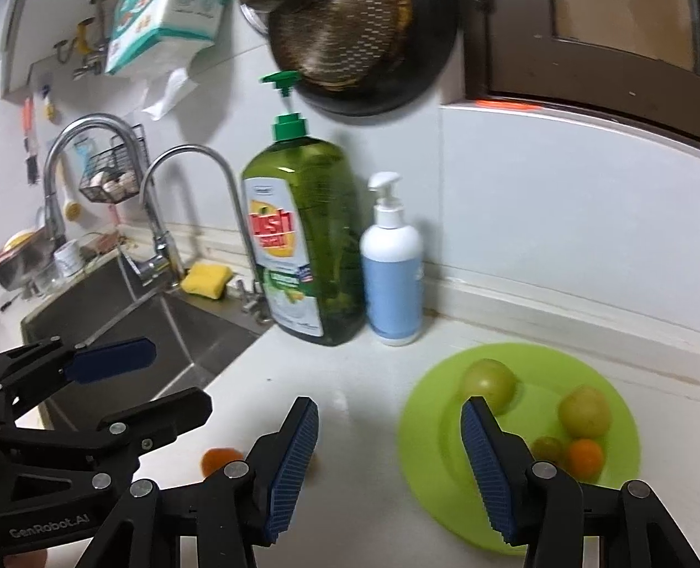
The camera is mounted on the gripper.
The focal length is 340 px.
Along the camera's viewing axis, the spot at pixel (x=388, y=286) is 33 cm out.
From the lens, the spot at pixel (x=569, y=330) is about 32 cm away.
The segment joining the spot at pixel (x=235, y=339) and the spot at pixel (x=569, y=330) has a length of 43 cm.
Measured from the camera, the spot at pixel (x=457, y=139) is 31 cm away.
